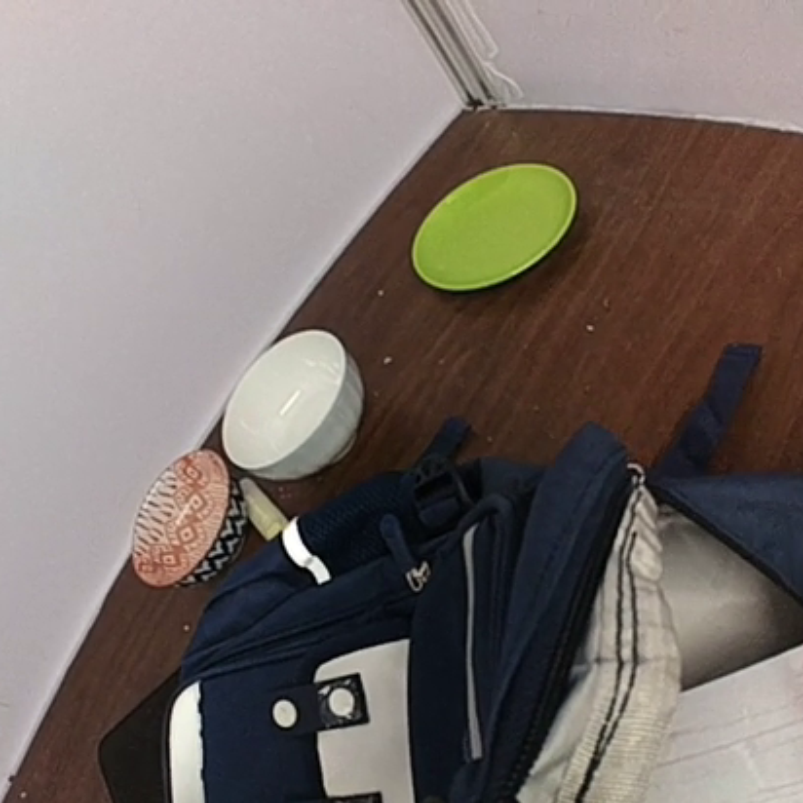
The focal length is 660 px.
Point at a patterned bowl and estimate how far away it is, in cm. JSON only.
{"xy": [186, 519], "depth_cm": 53.2}
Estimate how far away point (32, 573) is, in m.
0.545
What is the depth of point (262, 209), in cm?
58.8
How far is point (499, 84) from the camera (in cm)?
68.4
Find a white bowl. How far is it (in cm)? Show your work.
Position in the image: (295, 402)
Endpoints: (262, 479), (333, 336)
Apparent size = √((333 − 262)² + (479 − 336)²) = 160 px
True size ≈ 11.8 cm
Distance = focal length × true size / apparent size = 660 × 11.8 / 160 = 48.7 cm
